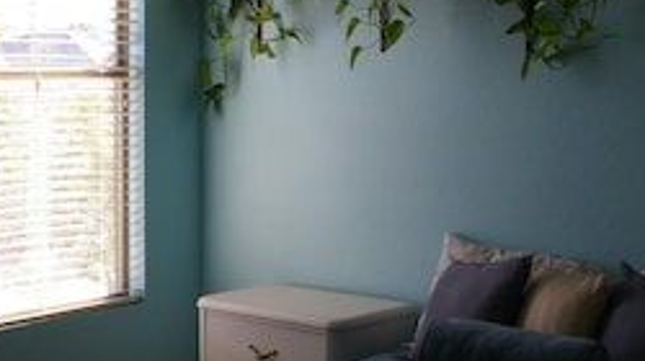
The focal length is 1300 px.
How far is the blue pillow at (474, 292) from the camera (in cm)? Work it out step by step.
Edge pixels: (420, 337), (531, 257)
Actual size: about 41.1 cm
Apparent size = sqrt((531 - 420)^2 + (337 - 257)^2) = 137 px
Distance from the camera = focal length * actual size / apparent size = 1300 * 41.1 / 137 = 390.0 cm
